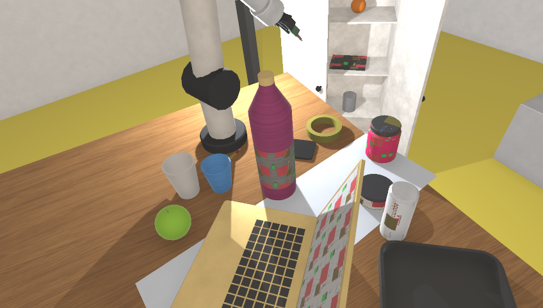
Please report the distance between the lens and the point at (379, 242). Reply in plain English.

About 0.664 meters from the camera.

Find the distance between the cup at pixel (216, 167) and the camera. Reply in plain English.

Approximately 0.813 meters.

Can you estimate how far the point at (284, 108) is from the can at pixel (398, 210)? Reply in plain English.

About 0.284 meters, straight-line.

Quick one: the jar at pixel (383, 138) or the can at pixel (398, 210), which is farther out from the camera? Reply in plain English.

The jar is farther.

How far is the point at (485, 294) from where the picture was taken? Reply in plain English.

I'd say 0.568 meters.

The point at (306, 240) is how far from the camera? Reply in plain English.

That's 0.668 meters.

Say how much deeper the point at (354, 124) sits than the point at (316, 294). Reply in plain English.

Roughly 1.554 meters farther from the camera.

